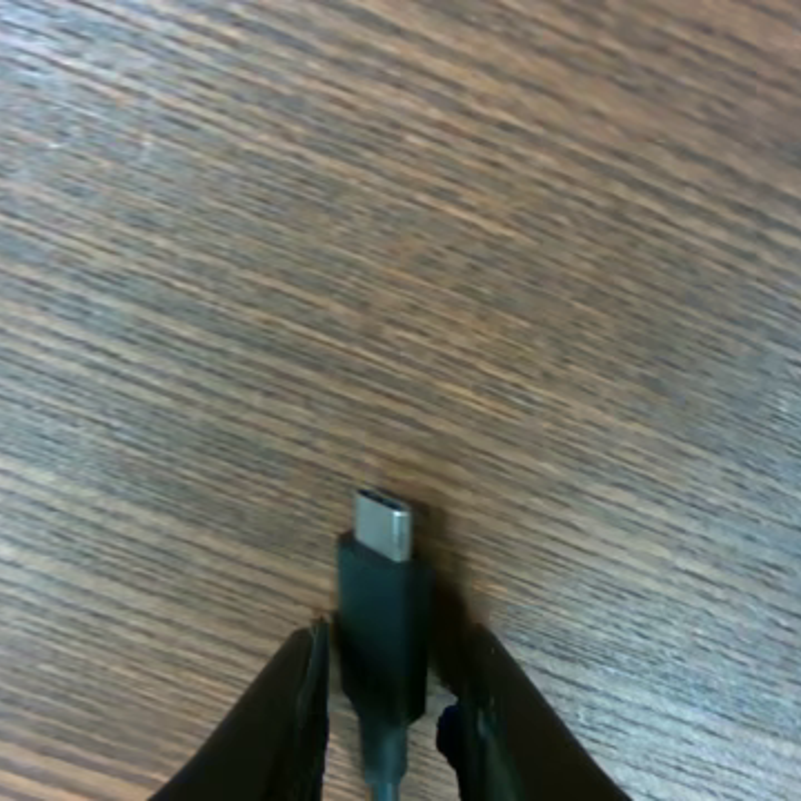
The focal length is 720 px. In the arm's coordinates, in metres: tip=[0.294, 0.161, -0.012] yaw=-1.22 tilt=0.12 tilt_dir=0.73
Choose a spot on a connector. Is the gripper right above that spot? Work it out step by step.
Connector: at (383, 577)
Spot straight below the gripper: (392, 663)
Gap right in the picture: about -0.001 m
Gap up in the picture: about 0.014 m
Picture right, in the arm's axes = (cos(yaw), sin(yaw)) = (cos(-1.22), sin(-1.22)) = (0.344, -0.939)
Picture up, in the arm's axes = (-sin(yaw), cos(yaw)) = (0.939, 0.344)
Move = gap right * picture right + gap up * picture up = -0.001 * (0.344, -0.939) + 0.014 * (0.939, 0.344) = (0.013, 0.006) m
Goal = tip + move = (0.294, 0.161) + (0.013, 0.006) = (0.307, 0.167) m
Length of the move = sqrt(0.013^2 + 0.006^2) = 0.014 m
Lined up (within 0.02 m)? 0.014 < 0.02, so yes
